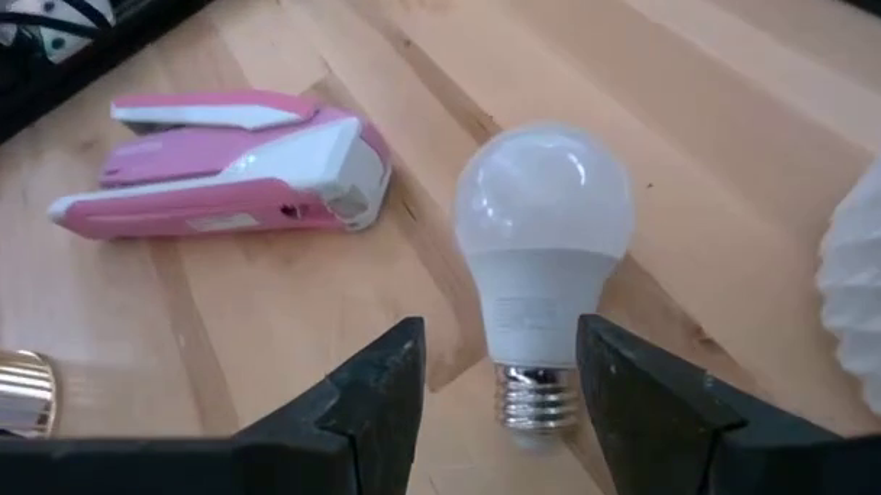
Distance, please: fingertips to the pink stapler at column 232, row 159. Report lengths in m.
0.156 m.

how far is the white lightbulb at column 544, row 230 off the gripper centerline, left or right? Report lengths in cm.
Right by 1.2 cm.

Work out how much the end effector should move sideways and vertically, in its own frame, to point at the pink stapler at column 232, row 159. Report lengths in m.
Left by 0.109 m / up by 0.025 m.

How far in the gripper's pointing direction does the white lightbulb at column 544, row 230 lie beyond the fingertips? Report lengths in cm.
3.1 cm.

